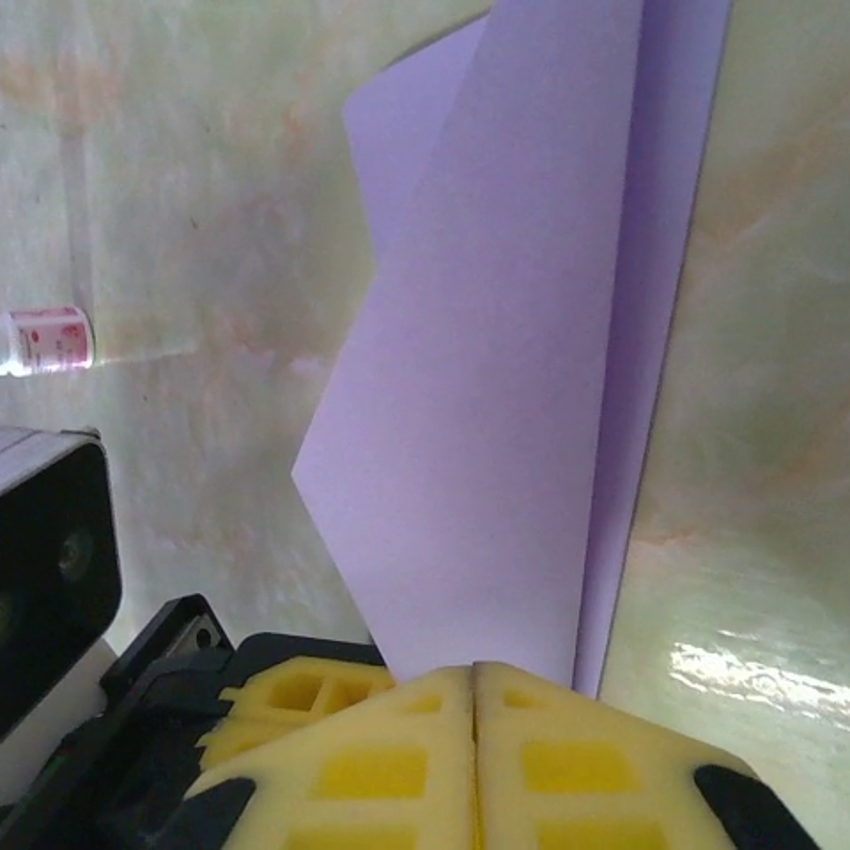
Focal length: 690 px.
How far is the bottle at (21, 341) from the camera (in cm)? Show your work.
True span ~ 2.7 cm
Opposite edges: (18, 312), (26, 374)
Apparent span = sqrt((26 - 18)**2 + (374 - 312)**2) = 63 px
Distance = focal length * true span / apparent span = 690 * 2.7 / 63 = 29.6 cm
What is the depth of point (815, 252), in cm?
8.8
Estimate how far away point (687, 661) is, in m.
0.114
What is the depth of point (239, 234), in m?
0.198
